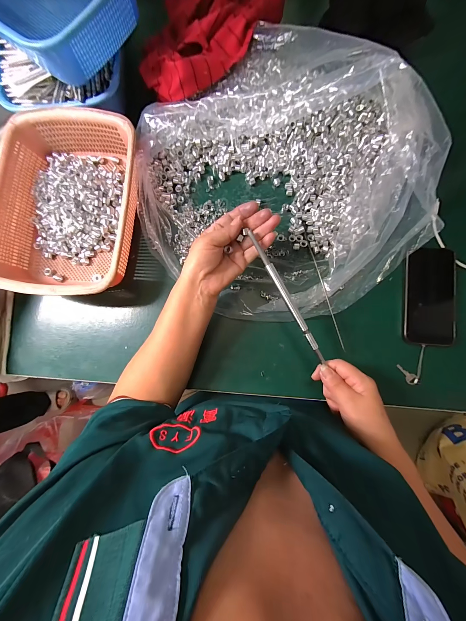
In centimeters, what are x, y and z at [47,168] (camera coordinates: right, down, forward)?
(-33.3, -25.5, 42.8)

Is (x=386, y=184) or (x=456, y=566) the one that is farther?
(x=386, y=184)

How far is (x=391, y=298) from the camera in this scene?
1.337 ft

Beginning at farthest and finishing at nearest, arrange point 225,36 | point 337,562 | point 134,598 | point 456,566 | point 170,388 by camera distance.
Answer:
point 225,36 → point 170,388 → point 456,566 → point 337,562 → point 134,598

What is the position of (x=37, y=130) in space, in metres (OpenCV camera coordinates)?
(-0.324, -0.299, 0.394)

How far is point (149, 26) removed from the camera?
0.454 m

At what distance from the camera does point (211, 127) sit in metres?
0.414

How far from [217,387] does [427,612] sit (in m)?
0.298

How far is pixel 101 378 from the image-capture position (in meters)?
0.406

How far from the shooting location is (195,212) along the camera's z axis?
427 mm

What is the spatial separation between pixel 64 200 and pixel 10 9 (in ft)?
0.918

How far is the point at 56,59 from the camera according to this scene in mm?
340

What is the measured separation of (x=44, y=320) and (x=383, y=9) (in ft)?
2.550

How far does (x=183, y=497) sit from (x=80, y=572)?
0.060m

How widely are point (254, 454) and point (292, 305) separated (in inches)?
7.89

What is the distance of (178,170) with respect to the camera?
42.9 centimetres

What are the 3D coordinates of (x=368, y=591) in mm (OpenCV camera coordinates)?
(77, 160, 136)

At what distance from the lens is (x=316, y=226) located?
0.408 m

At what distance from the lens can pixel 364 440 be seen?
294 millimetres

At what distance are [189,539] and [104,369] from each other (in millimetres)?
331

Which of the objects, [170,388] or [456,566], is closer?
[456,566]

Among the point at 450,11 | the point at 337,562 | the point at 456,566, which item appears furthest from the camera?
the point at 450,11

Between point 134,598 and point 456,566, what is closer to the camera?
point 134,598
